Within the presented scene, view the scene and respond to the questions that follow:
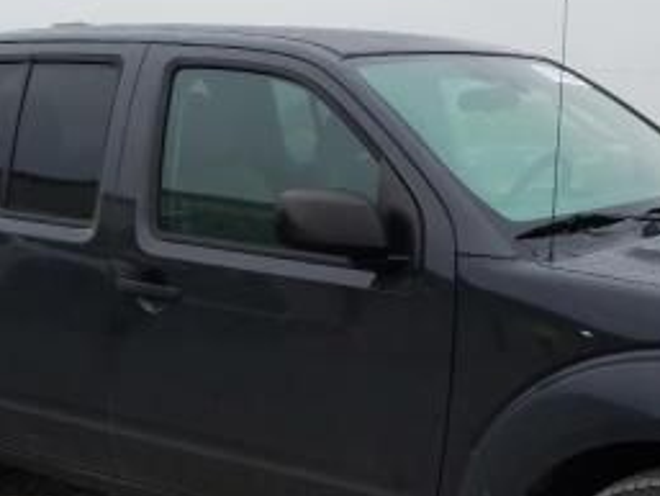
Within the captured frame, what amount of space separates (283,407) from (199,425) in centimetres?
31

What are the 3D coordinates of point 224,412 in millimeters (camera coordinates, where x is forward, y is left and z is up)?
(3497, 289, -452)

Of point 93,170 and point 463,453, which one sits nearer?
point 463,453

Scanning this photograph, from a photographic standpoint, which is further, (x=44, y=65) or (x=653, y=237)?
(x=44, y=65)

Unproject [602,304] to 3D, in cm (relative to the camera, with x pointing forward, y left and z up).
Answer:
(288, -62, -13)

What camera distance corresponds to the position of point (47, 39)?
4.17 metres

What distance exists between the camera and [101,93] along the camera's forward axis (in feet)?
12.9

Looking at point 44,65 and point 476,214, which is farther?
point 44,65

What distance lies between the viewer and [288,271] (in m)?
3.36

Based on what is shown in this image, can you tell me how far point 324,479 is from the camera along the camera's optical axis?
3327 mm

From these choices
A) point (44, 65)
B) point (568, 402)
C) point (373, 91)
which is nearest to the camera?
point (568, 402)

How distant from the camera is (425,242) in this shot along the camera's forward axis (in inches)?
123

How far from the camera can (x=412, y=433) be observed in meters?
3.16

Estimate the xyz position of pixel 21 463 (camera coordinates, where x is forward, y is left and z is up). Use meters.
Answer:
(4.15, 1.00, -0.70)

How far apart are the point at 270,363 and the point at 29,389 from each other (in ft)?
3.20

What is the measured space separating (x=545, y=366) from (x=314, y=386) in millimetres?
664

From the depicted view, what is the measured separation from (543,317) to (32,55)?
203 cm

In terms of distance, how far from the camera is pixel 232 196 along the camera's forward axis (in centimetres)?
356

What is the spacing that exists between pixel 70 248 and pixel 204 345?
1.90 ft

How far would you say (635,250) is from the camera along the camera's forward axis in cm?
314

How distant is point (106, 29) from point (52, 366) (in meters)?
1.06

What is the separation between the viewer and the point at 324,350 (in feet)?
10.8

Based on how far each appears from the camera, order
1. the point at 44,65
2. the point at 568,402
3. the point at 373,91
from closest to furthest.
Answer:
1. the point at 568,402
2. the point at 373,91
3. the point at 44,65
